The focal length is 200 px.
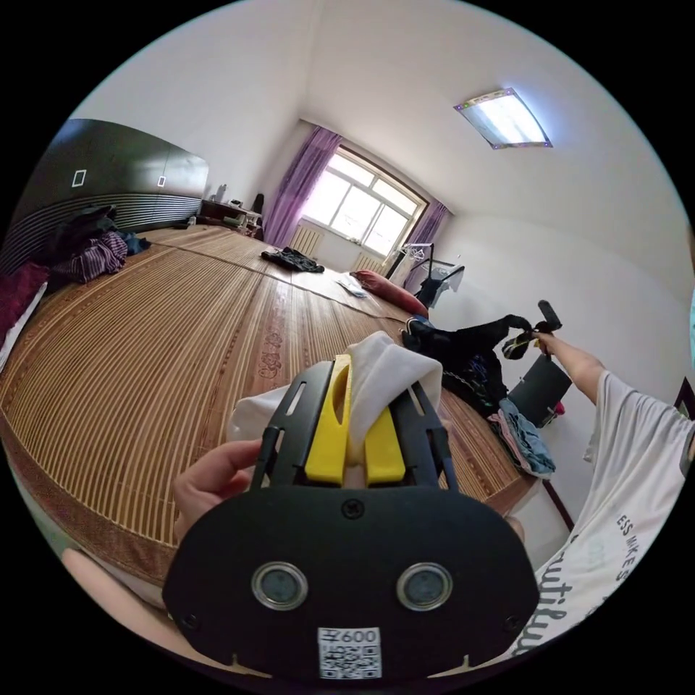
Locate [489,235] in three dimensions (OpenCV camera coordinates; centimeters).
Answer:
(265.4, -226.1, 300.7)

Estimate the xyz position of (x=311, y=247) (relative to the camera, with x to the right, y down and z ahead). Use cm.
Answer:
(-84.5, -219.0, 387.8)

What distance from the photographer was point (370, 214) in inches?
152.47

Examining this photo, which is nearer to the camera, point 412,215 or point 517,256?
point 517,256

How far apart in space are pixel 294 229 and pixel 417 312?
3.130 m

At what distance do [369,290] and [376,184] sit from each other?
3.609 meters

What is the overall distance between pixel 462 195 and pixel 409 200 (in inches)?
50.40

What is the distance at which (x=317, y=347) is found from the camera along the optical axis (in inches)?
25.81

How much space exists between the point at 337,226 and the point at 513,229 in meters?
3.508

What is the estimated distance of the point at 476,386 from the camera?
88.4 cm

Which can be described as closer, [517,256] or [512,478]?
[512,478]

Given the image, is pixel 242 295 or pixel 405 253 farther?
pixel 405 253

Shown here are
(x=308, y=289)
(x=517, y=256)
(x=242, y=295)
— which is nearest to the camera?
(x=242, y=295)

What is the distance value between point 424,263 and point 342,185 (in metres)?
2.375

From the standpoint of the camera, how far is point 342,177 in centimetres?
326.9

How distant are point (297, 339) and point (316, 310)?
297 mm

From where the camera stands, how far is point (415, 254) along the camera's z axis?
128.34 inches

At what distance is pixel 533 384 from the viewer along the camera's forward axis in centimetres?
176.4

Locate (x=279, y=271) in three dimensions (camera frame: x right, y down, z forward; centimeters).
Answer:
(-43.5, -49.2, 112.4)

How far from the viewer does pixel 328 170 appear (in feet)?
10.222

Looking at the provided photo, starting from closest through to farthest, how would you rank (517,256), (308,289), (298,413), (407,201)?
(298,413) < (308,289) < (517,256) < (407,201)

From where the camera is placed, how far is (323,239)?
12.711 ft

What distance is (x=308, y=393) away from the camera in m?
0.092
